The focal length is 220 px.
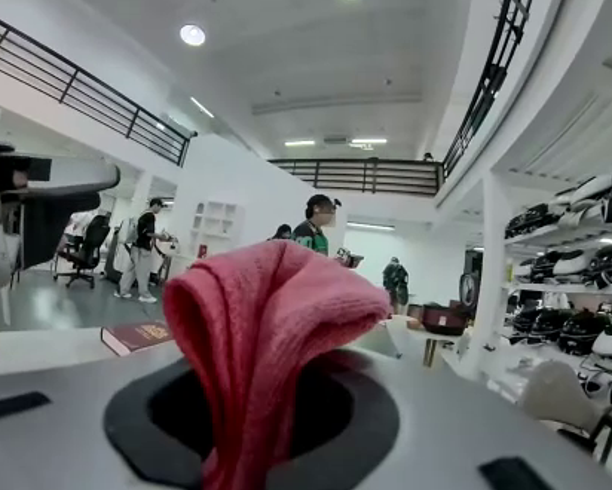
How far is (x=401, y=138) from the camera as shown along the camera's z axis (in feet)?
19.017

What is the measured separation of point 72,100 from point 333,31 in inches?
208.24

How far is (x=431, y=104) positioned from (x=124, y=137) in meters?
6.837

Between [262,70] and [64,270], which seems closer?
[64,270]

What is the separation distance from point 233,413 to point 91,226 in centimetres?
410.7

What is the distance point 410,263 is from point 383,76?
14.430 ft

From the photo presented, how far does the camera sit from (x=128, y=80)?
119.59 inches

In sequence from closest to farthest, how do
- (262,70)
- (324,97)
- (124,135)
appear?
(124,135) → (262,70) → (324,97)

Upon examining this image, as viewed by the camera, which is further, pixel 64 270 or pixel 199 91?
pixel 199 91

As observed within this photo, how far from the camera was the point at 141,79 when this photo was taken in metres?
3.306

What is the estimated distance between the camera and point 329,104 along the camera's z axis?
18.696 ft

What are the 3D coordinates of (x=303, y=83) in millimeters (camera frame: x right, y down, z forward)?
(102, -4176, 5079)

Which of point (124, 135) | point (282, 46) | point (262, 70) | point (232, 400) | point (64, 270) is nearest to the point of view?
point (232, 400)

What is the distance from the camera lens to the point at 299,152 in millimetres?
6656

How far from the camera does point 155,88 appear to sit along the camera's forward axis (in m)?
3.687

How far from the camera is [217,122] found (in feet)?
18.060

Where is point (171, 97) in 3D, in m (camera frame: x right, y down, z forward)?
(-3.190, -3.678, 4.199)

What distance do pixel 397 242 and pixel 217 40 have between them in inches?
246.65

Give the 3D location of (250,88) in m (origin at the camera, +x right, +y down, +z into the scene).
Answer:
(-1.400, -4.393, 5.289)

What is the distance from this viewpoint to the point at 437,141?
16.485 ft

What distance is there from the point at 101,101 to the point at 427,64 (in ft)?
22.594

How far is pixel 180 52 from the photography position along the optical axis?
3.600 meters

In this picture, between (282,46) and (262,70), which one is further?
(262,70)
